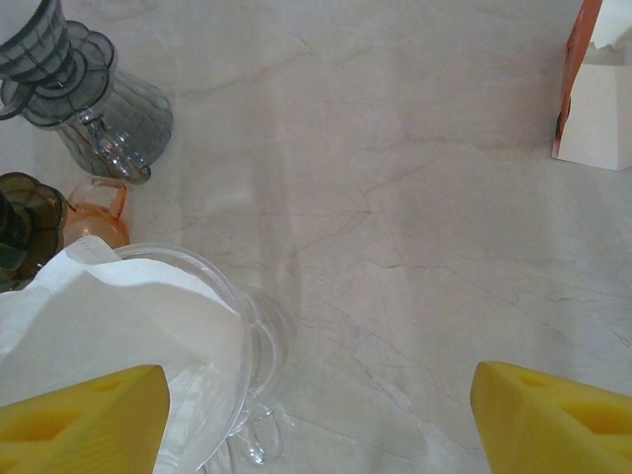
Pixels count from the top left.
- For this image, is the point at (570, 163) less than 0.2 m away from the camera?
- nope
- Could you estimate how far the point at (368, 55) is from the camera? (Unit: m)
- approx. 0.395 m
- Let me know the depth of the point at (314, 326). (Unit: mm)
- approx. 332 mm
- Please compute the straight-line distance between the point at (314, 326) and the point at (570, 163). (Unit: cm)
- approx. 26.7 cm
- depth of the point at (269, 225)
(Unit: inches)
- approx. 14.2 in
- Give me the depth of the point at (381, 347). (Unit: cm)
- approx. 32.1 cm
